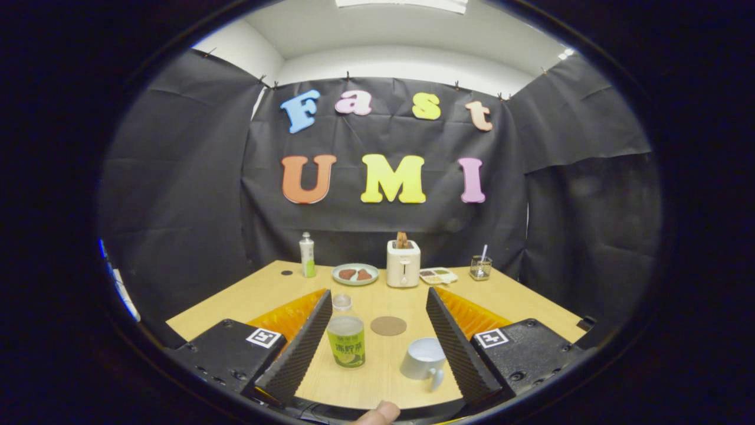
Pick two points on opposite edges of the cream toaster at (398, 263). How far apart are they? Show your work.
Actual size ~ 11.8 cm
Opposite edges: (387, 263), (419, 263)
Size in pixels = 419 - 387 = 32 px
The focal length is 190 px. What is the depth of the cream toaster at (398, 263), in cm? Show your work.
Depth = focal length * actual size / size in pixels = 190 * 11.8 / 32 = 70.1 cm
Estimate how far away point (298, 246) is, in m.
0.947
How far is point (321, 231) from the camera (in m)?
0.957
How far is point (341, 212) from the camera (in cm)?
96.9
